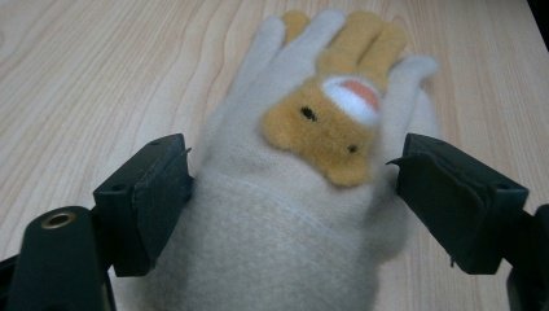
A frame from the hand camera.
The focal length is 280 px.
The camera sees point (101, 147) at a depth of 134 mm.
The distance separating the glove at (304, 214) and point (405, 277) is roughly 72 mm.
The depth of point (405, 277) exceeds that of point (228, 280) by 47 mm.
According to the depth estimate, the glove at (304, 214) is 83 mm from the camera.
